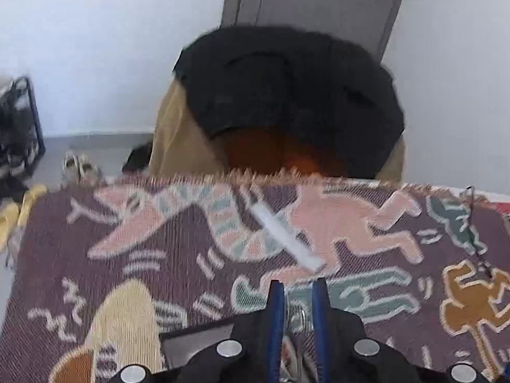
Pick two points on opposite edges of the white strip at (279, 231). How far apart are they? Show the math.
Real size ≈ 11.8 cm
Edges: (252, 205), (319, 270)
Size in pixels = √((319 − 252)² + (270 − 205)²) = 93 px
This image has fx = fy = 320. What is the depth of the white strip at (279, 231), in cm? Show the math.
Depth = focal length × real size ÷ size in pixels = 320 × 11.8 ÷ 93 = 40.6 cm
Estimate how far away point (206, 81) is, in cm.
48.4
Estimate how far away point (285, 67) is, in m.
0.54
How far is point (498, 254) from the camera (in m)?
0.47
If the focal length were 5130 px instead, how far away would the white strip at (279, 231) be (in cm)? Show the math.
Depth = focal length × real size ÷ size in pixels = 5130 × 11.8 ÷ 93 = 650.9 cm
